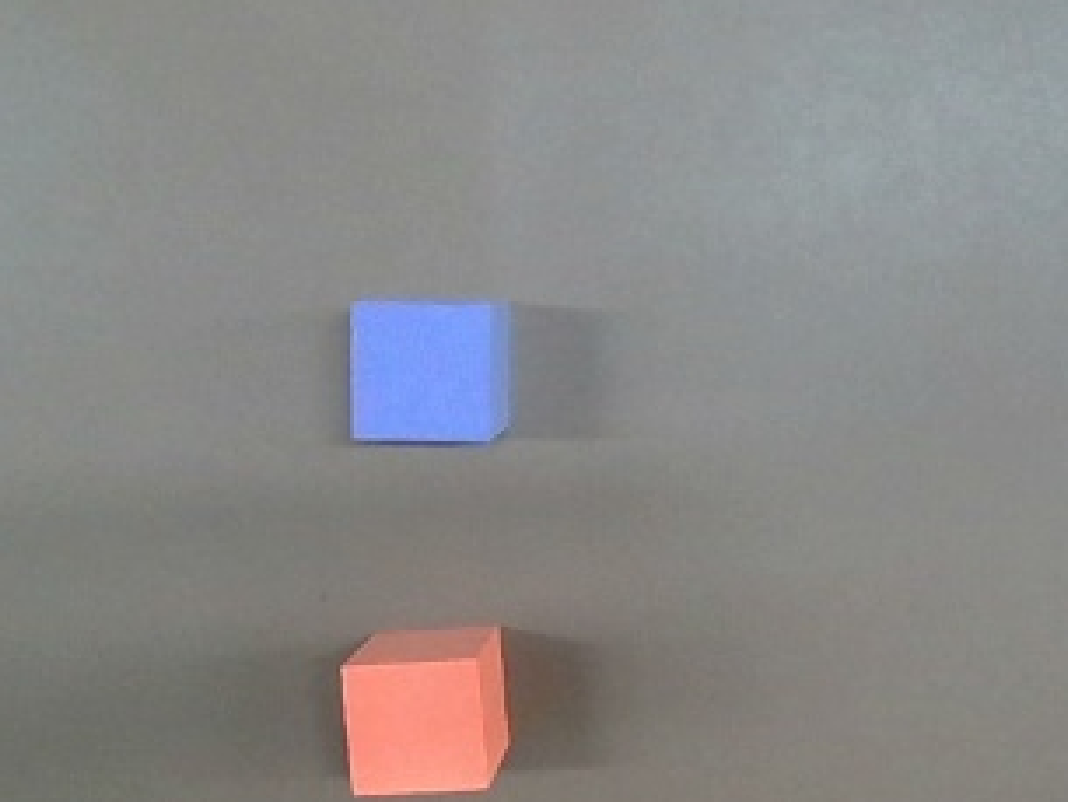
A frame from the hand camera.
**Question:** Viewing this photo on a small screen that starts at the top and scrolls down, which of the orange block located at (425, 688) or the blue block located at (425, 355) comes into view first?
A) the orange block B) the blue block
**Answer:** B) the blue block

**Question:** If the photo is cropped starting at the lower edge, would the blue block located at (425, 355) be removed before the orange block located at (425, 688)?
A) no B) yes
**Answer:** A) no

